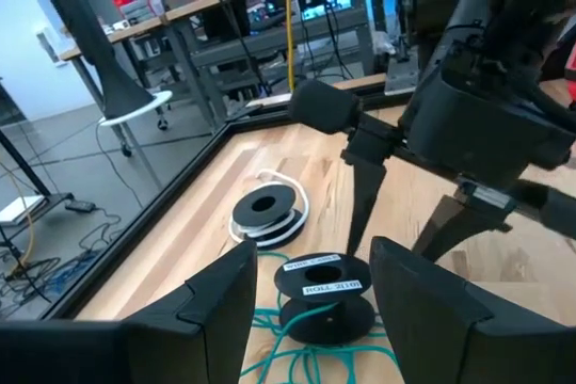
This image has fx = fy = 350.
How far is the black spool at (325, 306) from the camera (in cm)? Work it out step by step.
Real size ≈ 6.4 cm
Endpoints: (319, 253), (331, 346)
Apparent size = √((331 − 319)² + (346 − 253)²) = 94 px
Depth = focal length × real size / apparent size = 350 × 6.4 / 94 = 23.8 cm
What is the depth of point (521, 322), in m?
0.057
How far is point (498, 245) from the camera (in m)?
0.265
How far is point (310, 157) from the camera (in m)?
0.483
